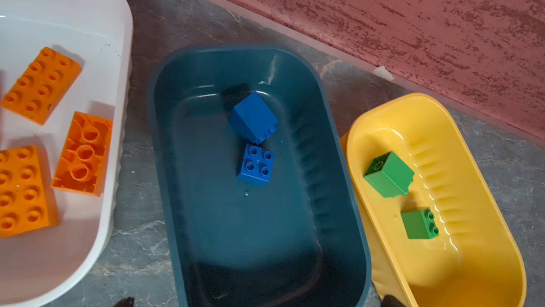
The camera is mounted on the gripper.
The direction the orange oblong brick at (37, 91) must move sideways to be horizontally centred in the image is right.
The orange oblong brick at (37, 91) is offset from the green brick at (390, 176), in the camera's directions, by 347 millimetres to the left, 71 millimetres up and 69 millimetres back.
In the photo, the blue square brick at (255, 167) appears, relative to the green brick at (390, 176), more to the left.
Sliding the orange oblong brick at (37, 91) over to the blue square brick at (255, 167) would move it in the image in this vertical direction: down.
